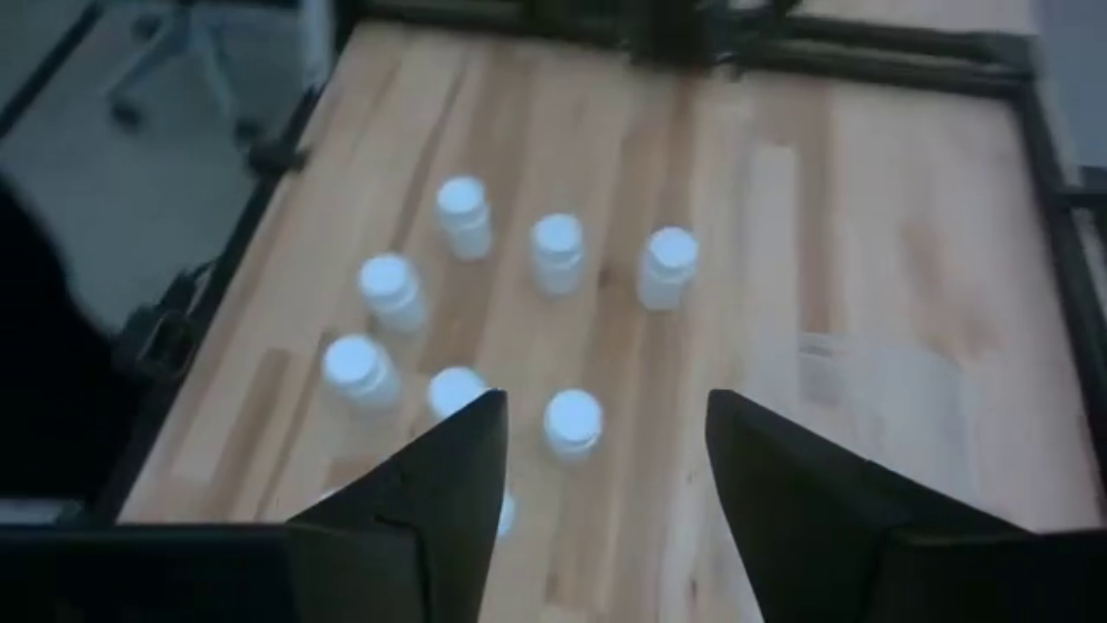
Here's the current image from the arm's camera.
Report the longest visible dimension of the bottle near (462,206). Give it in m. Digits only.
0.073
